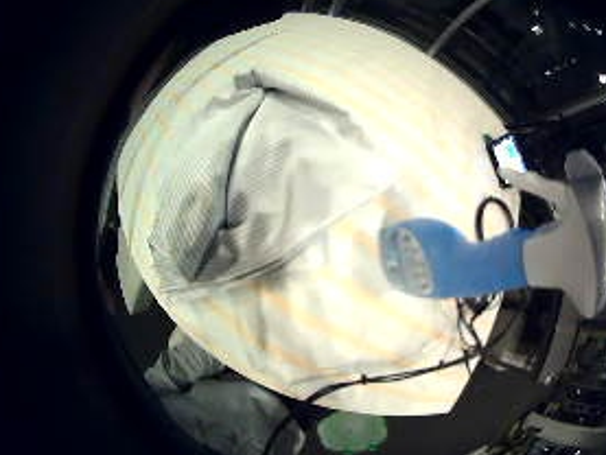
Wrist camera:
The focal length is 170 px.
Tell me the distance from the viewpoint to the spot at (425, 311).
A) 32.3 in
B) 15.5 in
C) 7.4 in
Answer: C
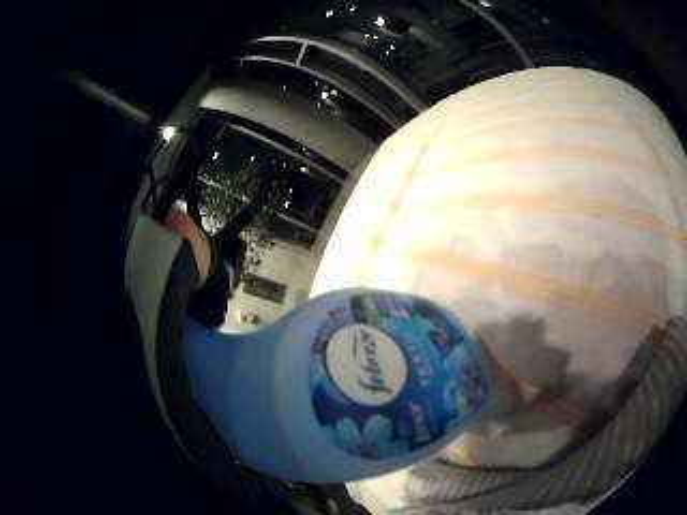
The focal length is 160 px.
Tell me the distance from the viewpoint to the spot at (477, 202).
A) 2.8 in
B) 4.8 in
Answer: B
